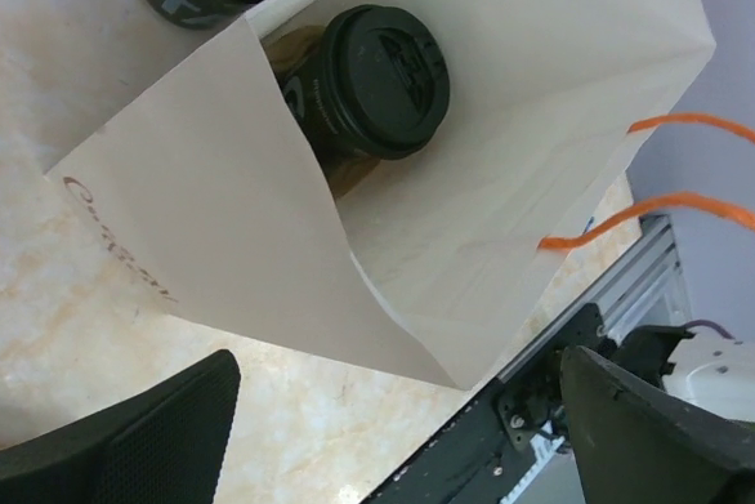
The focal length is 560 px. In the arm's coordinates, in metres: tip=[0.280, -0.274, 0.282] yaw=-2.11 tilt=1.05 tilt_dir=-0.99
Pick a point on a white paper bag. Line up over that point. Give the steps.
White paper bag: pixel (343, 307)
Where the gripper would land: (149, 327)
Gap right in the image: about -0.004 m
Gap up in the image: about 0.015 m
Image right, in the arm's axes = (cos(yaw), sin(yaw)) = (cos(-2.11), sin(-2.11)) = (-0.513, -0.858)
Image up, in the arm's axes = (-sin(yaw), cos(yaw)) = (0.858, -0.513)
Move = gap right * image right + gap up * image up = -0.004 * (-0.513, -0.858) + 0.015 * (0.858, -0.513) = (0.015, -0.004) m
Goal = tip + move = (0.280, -0.274) + (0.015, -0.004) = (0.295, -0.278) m
Length of the move = sqrt(0.015^2 + (-0.004)^2) = 0.016 m
Lined up to begin with (within 0.02 m)? 0.016 < 0.02, so yes
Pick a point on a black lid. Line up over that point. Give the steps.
Black lid: pixel (388, 66)
Where the gripper would land: (149, 327)
Gap right in the image: about 0.098 m
Gap up in the image: about 0.154 m
Image right, in the arm's axes = (cos(yaw), sin(yaw)) = (cos(-2.11), sin(-2.11)) = (-0.513, -0.858)
Image up, in the arm's axes = (-sin(yaw), cos(yaw)) = (0.858, -0.513)
Move = gap right * image right + gap up * image up = 0.098 * (-0.513, -0.858) + 0.154 * (0.858, -0.513) = (0.082, -0.163) m
Goal = tip + move = (0.280, -0.274) + (0.082, -0.163) = (0.362, -0.437) m
Length of the move = sqrt(0.082^2 + (-0.163)^2) = 0.182 m
Lined up to begin with (within 0.02 m)? 0.182 >= 0.02, so no
